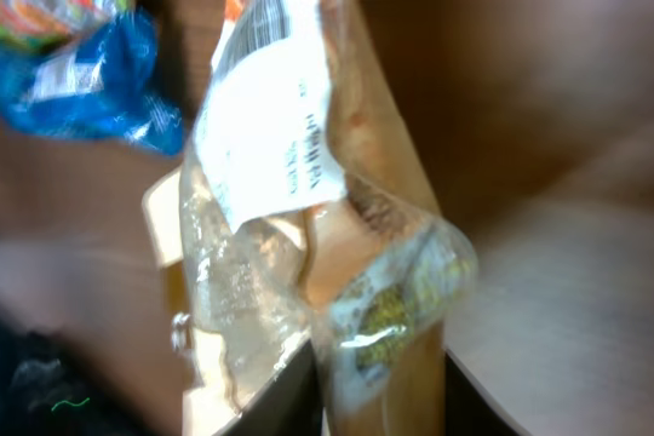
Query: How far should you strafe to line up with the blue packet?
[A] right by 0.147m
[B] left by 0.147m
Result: B
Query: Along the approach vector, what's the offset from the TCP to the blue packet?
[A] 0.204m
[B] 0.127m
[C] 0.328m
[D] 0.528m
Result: B
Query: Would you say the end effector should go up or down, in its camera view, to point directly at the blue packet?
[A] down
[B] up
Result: B
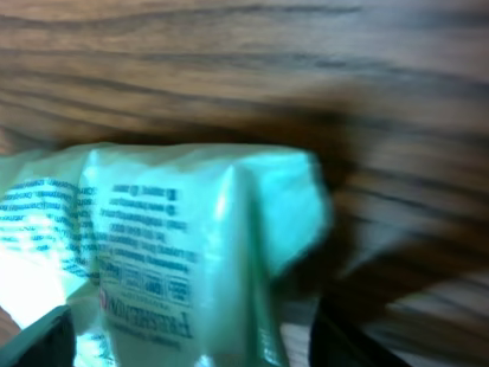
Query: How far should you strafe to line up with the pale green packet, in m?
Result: Left by 0.008m
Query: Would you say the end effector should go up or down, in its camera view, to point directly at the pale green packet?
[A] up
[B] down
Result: A
